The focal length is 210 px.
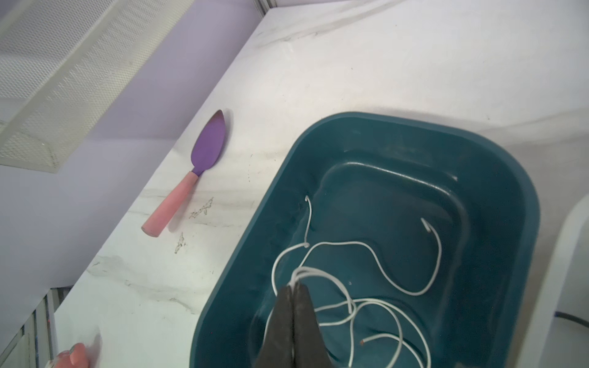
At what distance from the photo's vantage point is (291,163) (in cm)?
19.3

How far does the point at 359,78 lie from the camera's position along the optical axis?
28.0 centimetres

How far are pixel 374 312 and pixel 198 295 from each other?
200 millimetres

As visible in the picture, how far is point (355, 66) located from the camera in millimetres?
291

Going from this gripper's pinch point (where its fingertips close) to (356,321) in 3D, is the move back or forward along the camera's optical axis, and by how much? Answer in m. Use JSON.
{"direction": "forward", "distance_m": 0.079}

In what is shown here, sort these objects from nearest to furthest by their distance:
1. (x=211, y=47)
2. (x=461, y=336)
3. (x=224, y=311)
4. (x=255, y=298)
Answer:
(x=461, y=336), (x=224, y=311), (x=255, y=298), (x=211, y=47)

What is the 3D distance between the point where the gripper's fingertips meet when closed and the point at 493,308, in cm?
10.7

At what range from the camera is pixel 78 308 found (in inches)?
13.26

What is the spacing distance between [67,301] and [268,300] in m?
0.40

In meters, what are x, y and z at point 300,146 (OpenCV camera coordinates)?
(0.009, -0.028, 0.195)

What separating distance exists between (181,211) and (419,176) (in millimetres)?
323

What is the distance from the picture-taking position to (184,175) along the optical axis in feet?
1.18

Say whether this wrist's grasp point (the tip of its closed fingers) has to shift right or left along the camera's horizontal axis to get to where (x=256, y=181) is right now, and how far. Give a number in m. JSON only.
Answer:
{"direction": "left", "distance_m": 0.047}

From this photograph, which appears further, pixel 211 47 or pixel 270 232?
pixel 211 47

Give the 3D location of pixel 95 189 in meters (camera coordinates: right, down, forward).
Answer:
(-0.364, 0.021, 0.384)

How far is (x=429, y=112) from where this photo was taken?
221 millimetres

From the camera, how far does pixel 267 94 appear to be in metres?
0.35

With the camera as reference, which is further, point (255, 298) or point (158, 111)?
point (158, 111)

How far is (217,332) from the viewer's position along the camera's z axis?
0.17 m

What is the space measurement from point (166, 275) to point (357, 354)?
255mm

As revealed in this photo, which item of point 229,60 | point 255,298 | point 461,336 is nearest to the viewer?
point 461,336

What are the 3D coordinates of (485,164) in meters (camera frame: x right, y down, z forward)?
(0.126, -0.008, 0.134)

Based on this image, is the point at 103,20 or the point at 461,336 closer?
the point at 461,336

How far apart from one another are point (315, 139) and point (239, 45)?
0.41 meters

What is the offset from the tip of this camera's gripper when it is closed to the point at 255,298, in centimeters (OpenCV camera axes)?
(-3.5, 6.1, 11.0)

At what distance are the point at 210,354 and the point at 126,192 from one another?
1.279ft

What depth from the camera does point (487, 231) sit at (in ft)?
0.45
